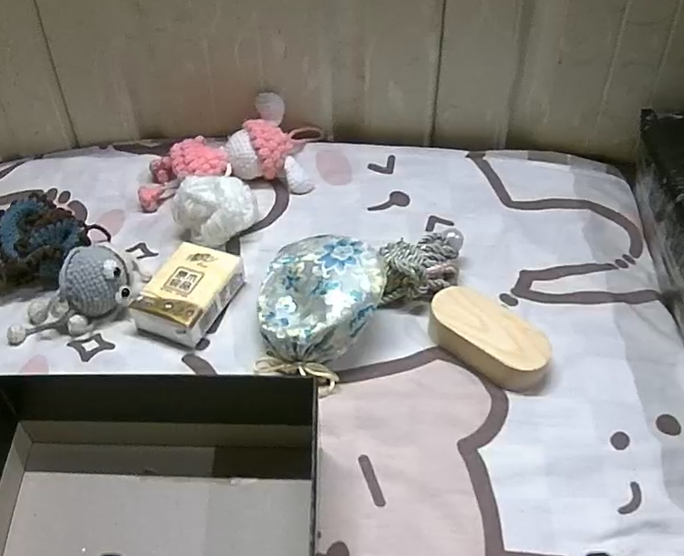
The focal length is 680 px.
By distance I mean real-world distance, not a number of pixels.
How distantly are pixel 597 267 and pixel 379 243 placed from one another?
17.7cm

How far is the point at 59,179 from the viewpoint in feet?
1.988

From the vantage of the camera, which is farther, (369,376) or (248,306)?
(248,306)

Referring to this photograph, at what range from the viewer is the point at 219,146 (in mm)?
616

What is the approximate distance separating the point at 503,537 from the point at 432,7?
40.9 cm

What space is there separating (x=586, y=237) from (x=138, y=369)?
37.2 cm

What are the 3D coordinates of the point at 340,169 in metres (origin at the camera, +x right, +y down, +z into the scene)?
(-0.001, -0.098, 0.602)

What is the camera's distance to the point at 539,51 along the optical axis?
54.9 cm

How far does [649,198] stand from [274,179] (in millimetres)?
324

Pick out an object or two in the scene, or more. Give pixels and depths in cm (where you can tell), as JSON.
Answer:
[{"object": "floral pouch", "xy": [319, 303], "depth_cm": 43.4}, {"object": "small yellow carton", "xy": [191, 294], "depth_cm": 46.3}, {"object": "grey crochet toy", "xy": [91, 285], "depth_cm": 46.0}, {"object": "oval wooden case", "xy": [490, 326], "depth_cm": 44.9}, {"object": "empty black box", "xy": [128, 545]}, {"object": "white yarn ball", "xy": [214, 208], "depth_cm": 51.2}]

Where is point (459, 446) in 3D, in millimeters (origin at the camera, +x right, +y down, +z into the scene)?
(72, 102, 404)

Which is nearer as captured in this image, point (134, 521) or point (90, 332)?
point (134, 521)

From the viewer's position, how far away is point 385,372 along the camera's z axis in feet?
1.468

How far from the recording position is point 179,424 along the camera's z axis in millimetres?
388

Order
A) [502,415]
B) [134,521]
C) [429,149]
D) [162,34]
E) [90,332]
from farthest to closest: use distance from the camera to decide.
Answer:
[429,149]
[162,34]
[90,332]
[502,415]
[134,521]

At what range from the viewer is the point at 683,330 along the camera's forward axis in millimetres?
468

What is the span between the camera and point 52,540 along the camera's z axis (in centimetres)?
35.3

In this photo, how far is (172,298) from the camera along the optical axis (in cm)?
46.1
